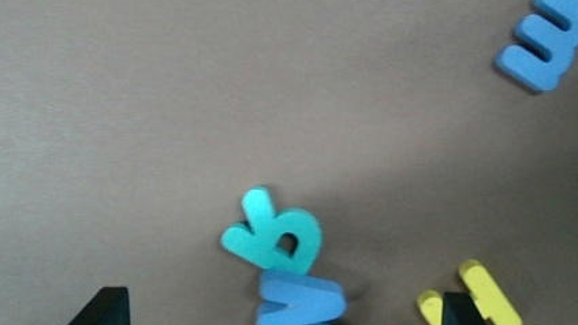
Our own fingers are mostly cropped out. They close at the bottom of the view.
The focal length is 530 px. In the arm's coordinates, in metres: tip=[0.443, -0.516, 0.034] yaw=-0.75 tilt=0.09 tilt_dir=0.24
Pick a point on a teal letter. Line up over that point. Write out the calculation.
Teal letter: pixel (272, 235)
Going straight down, the gripper lands at: (287, 290)
Offset right in the picture ≈ -0.006 m
Offset up in the picture ≈ 0.018 m
Picture right, in the arm's axes = (cos(yaw), sin(yaw)) = (cos(-0.75), sin(-0.75)) = (0.732, -0.682)
Picture up, in the arm's axes = (-sin(yaw), cos(yaw)) = (0.682, 0.732)
Move = offset right × picture right + offset up × picture up = -0.006 × (0.732, -0.682) + 0.018 × (0.682, 0.732) = (0.008, 0.017) m
New position = tip + move = (0.443, -0.516) + (0.008, 0.017) = (0.451, -0.499) m
Length of the move = √(0.008² + 0.017²) = 0.019 m
Lined up to begin with (within 0.02 m)? 0.019 < 0.02, so yes
